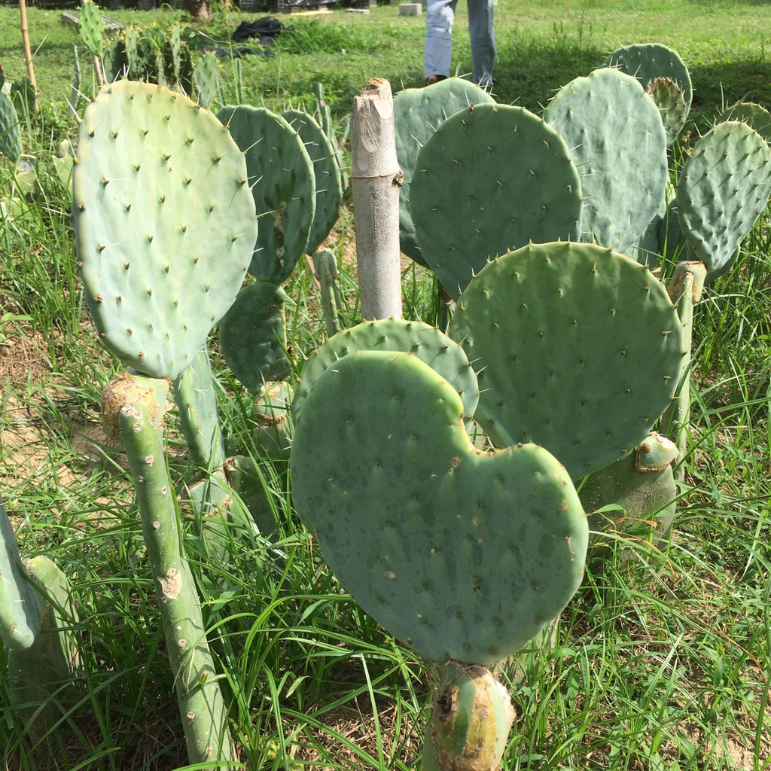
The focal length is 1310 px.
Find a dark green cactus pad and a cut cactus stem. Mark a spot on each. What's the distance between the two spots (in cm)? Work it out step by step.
Dark green cactus pad: pixel (434, 513), depth ≈ 114.0 cm
Cut cactus stem: pixel (684, 307), depth ≈ 162.7 cm
Difference across the image ≈ 39.0 cm
Depth difference = 162.7 - 114.0 = 48.7 cm
Total distance = √(difference across the image² + depth difference²) = √(39.0² + 48.7²) = 62.4 cm
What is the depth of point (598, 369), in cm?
135.9
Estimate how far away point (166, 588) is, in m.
1.24
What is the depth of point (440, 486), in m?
1.13
